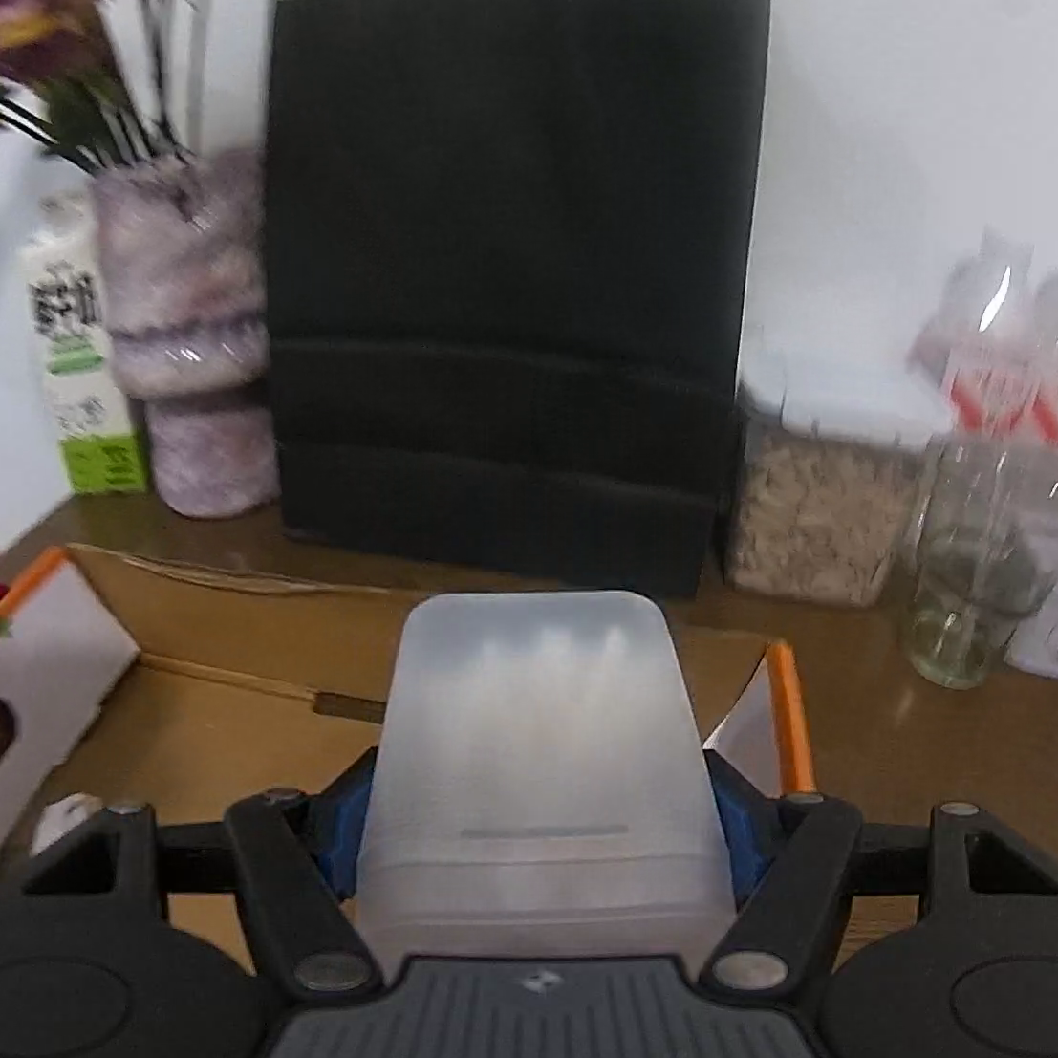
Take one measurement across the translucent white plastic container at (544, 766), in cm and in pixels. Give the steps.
Real size ~ 5.2 cm
Edges: (372, 785), (711, 781)
Size in pixels = sqrt((711 - 372)**2 + (785 - 781)**2) = 339 px
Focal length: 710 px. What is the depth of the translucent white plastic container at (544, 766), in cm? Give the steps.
Distance from the camera = focal length * real size / size in pixels = 710 * 5.2 / 339 = 10.9 cm
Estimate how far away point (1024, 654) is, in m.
0.350
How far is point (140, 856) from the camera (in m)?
0.072
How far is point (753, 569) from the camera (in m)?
0.396
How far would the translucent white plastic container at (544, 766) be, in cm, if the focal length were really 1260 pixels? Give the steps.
Distance from the camera = focal length * real size / size in pixels = 1260 * 5.2 / 339 = 19.3 cm
